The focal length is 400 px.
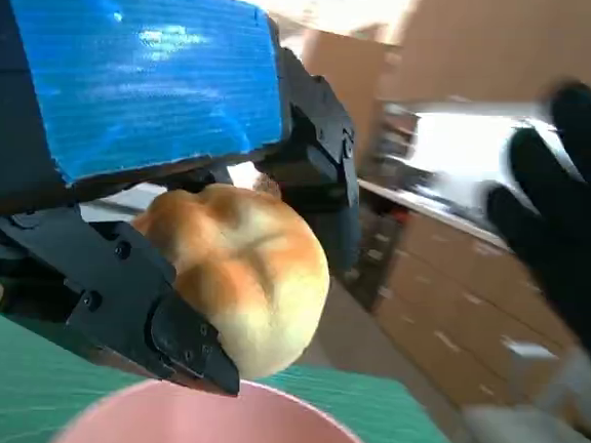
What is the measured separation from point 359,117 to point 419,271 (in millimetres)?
1445

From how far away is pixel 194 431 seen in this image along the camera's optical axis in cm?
27.8

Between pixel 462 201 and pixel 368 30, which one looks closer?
pixel 462 201

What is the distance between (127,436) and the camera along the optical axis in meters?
0.24

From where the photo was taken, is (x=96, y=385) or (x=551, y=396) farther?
(x=551, y=396)

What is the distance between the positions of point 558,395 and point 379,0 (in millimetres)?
3481

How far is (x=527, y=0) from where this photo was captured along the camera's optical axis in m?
2.02

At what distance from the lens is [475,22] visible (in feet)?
7.66

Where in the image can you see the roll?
[239, 266]

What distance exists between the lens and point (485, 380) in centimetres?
168.1

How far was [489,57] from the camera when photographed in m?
2.18

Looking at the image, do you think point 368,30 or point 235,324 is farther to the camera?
point 368,30

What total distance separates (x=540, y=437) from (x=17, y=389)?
125.7 cm

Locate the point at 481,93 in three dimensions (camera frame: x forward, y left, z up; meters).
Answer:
(2.183, -1.006, 0.691)

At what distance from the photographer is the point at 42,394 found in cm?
33.8

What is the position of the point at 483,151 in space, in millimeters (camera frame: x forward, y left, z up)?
(2446, -1136, 425)

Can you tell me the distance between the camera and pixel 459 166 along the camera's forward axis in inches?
102.81

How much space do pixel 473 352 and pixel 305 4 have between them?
3317mm
